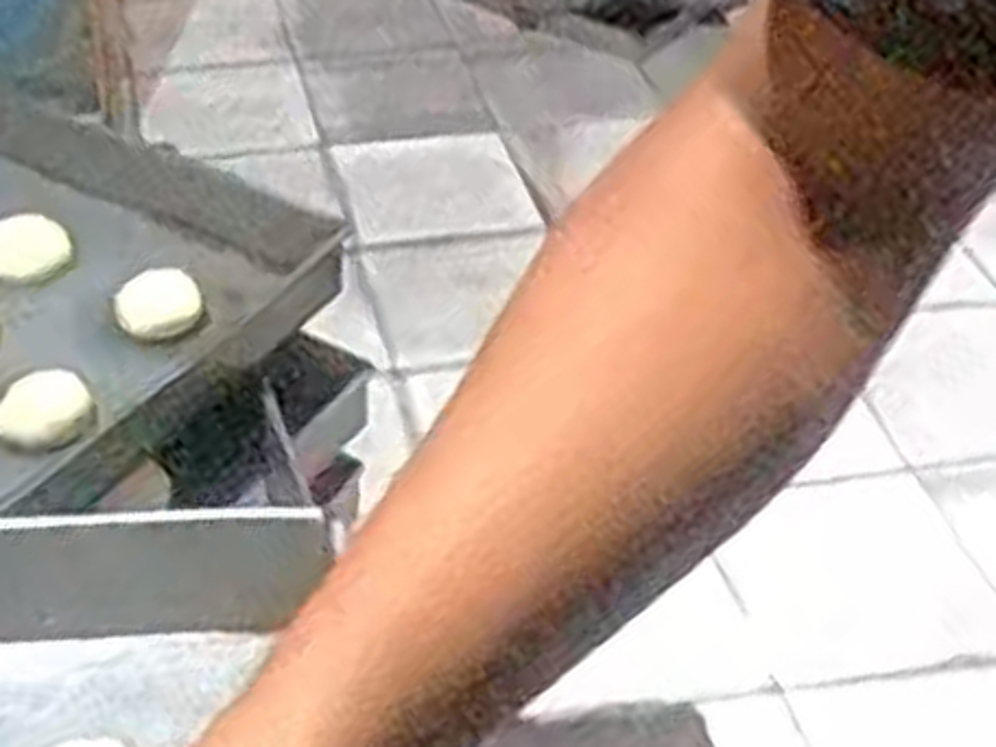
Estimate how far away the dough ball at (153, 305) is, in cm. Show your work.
Edge pixels: (112, 305), (206, 306)
True size ≈ 6.3 cm
Size in pixels = √((206 - 112)² + (306 - 305)²) = 94 px
Focal length ≈ 1580 px
Distance = focal length · true size / size in pixels = 1580 · 6.3 / 94 = 105.9 cm
